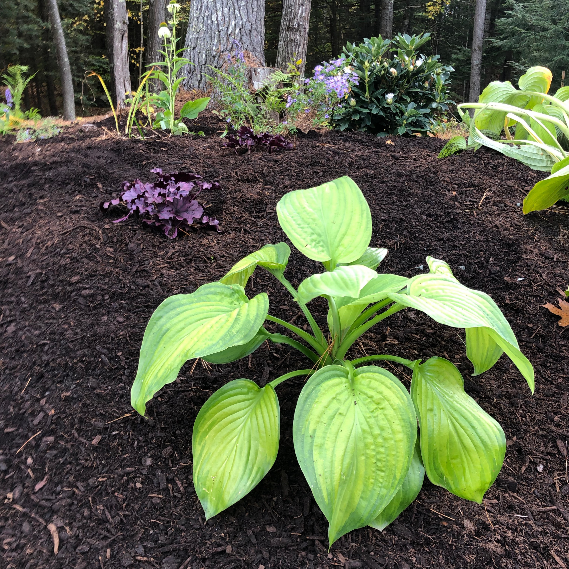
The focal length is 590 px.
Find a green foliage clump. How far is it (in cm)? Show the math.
Position in the image: (338, 387)
Opposite edges: (156, 310), (503, 435)
Apparent size = √((503 − 156)² + (435 − 310)²) = 369 px
Real size ≈ 53.8 cm
Distance = focal length × real size / apparent size = 590 × 53.8 / 369 = 86.0 cm
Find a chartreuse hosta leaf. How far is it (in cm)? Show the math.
Position in the image: (354, 442)
Opposite edges: (349, 531), (357, 369)
Apparent size = √((357 − 349)² + (531 − 369)²) = 162 px
Real size ≈ 22.0 cm
Distance = focal length × real size / apparent size = 590 × 22.0 / 162 = 80.1 cm
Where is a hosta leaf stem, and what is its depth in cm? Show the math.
Position in the image: (363, 329)
Opposite edges: (334, 354), (401, 304)
Apparent size = √((401 − 334)² + (354 − 304)²) = 84 px
Real size ≈ 14.3 cm
Distance = focal length × real size / apparent size = 590 × 14.3 / 84 = 100.4 cm
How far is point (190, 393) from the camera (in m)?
1.06
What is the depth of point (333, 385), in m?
0.83
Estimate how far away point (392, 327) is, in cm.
118.5
